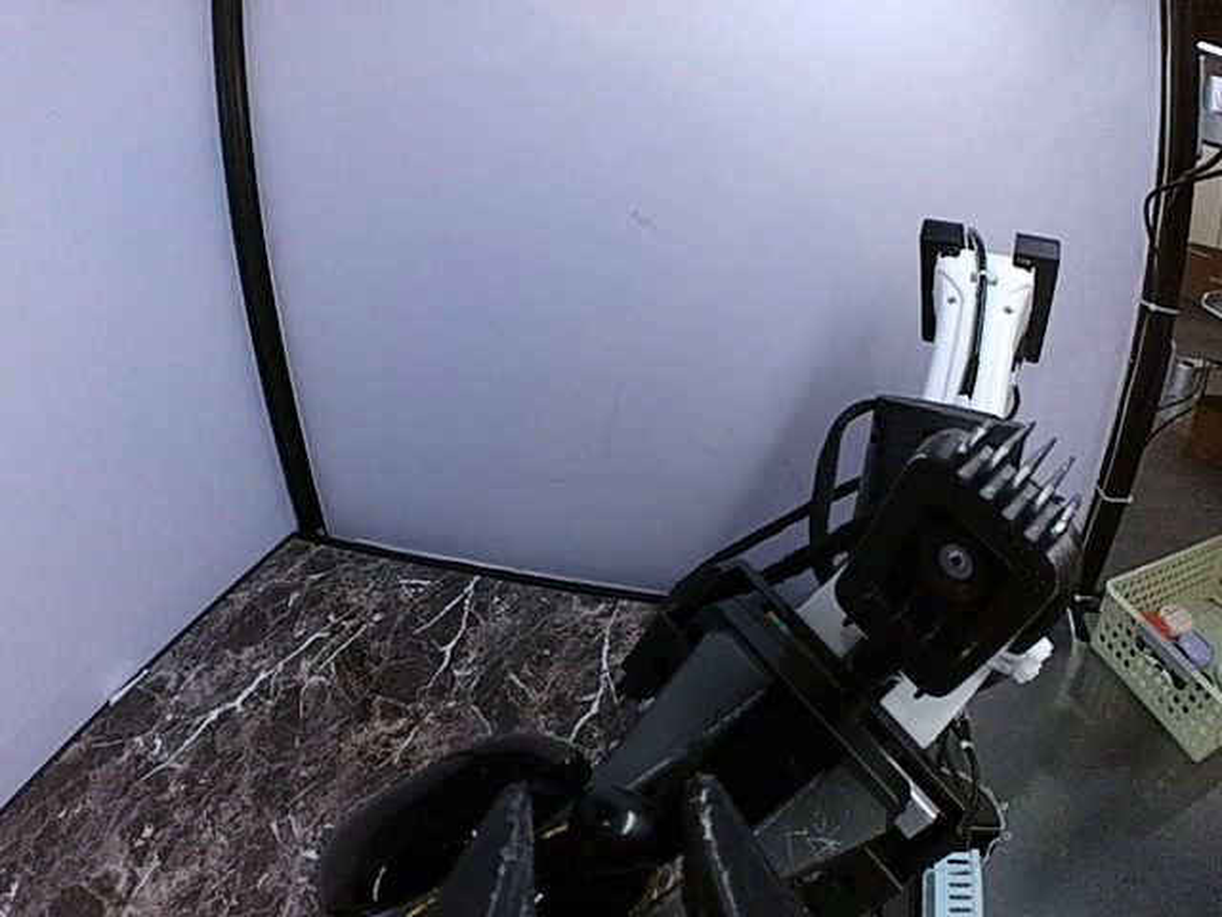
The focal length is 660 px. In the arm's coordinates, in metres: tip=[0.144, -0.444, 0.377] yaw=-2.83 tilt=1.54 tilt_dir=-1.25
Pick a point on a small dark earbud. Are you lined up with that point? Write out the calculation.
Small dark earbud: at (615, 822)
Spot straight below the gripper: (613, 852)
Gap right in the picture ≈ 0.001 m
Gap up in the picture ≈ -0.001 m
Picture right, in the arm's axes = (cos(yaw), sin(yaw)) = (cos(-2.83), sin(-2.83)) = (-0.952, -0.307)
Picture up, in the arm's axes = (-sin(yaw), cos(yaw)) = (0.307, -0.952)
Move = gap right · picture right + gap up · picture up = 0.001 · (-0.952, -0.307) + (-0.001) · (0.307, -0.952) = (-0.001, 0.001) m
New position = tip + move = (0.144, -0.444) + (-0.001, 0.001) = (0.143, -0.443) m
Length of the move = √((-0.001)² + 0.001²) = 0.001 m
Lined up (within 0.02 m)? 0.001 < 0.02, so yes
